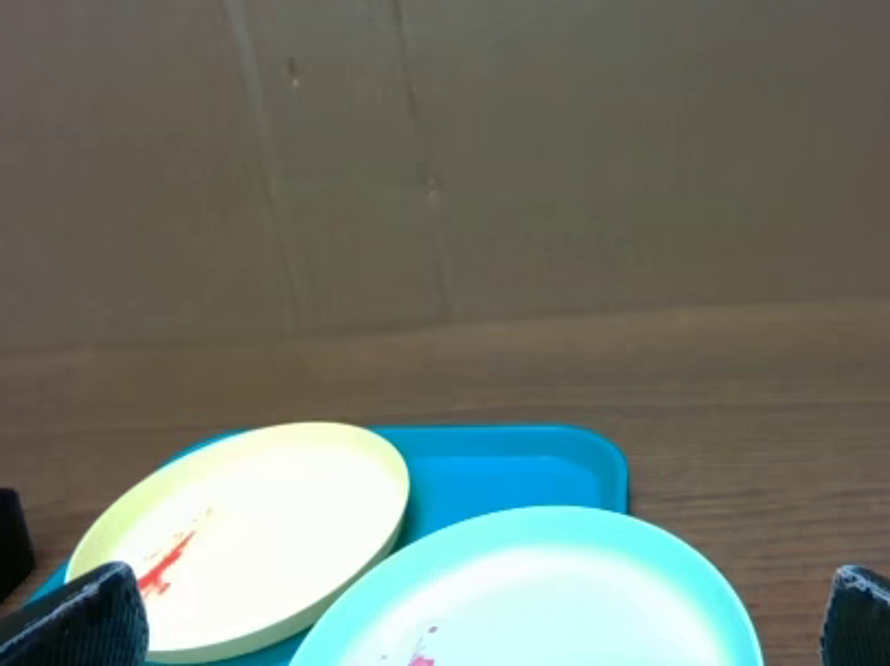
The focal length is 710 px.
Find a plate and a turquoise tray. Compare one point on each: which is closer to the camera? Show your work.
Plate: at (546, 627), depth ≈ 30.5 cm
Turquoise tray: at (483, 467), depth ≈ 42.9 cm
Comparison: 30.5 < 42.9
Answer: plate
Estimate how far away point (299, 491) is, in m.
0.43
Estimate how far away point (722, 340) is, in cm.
54.1
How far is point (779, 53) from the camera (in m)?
0.52
